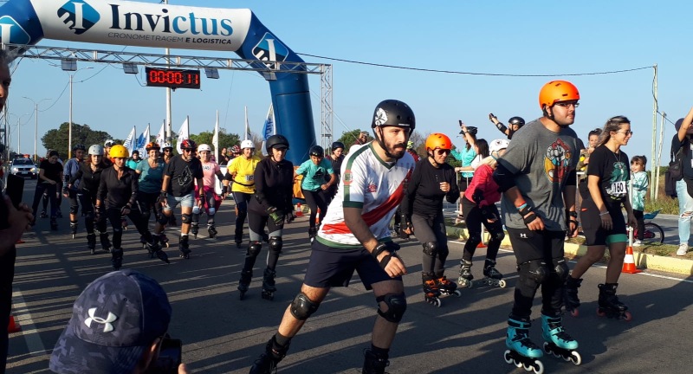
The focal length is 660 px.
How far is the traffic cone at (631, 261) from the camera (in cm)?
936.7
